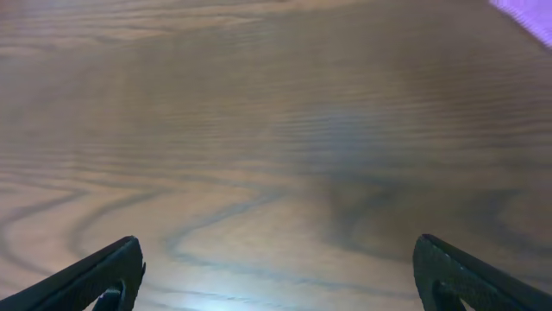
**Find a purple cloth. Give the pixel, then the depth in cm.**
<527, 15>, 22 cm

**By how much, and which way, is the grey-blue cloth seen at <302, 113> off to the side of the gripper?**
Can't see any grey-blue cloth

